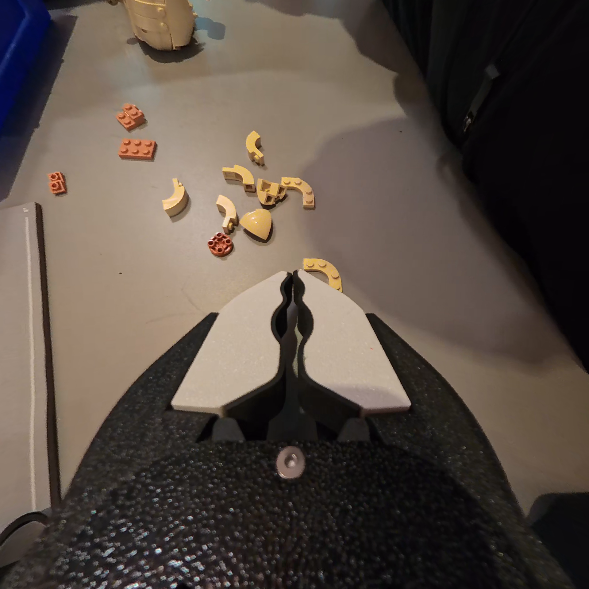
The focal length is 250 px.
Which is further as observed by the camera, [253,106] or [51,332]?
[253,106]

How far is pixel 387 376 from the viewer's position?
7.1 centimetres

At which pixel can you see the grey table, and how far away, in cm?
(366, 159), 19.8 cm

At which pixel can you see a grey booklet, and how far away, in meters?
(19, 334), 0.141 meters

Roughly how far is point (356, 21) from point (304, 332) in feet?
1.114

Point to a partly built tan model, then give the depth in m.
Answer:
[159, 24], 0.200 m

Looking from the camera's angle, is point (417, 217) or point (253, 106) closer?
point (417, 217)

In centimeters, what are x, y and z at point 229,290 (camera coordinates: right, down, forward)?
(-4.2, -0.2, 15.8)

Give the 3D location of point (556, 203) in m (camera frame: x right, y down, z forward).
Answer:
(0.157, -0.055, 0.149)

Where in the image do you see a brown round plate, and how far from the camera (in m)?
(220, 244), 0.166 m

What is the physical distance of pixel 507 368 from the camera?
15.0cm

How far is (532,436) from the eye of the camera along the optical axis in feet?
0.456

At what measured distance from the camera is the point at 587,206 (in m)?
0.136

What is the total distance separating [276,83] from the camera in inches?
8.68

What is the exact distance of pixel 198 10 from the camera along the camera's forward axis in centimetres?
24.9

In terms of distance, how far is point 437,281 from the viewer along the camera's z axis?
6.58 inches

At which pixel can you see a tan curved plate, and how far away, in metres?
[325, 269], 0.163 metres

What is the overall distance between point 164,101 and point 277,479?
275 mm

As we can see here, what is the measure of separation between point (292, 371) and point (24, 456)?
5.46 inches

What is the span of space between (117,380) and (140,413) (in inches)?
3.93

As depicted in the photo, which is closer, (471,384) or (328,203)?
(471,384)

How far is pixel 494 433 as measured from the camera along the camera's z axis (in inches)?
5.46
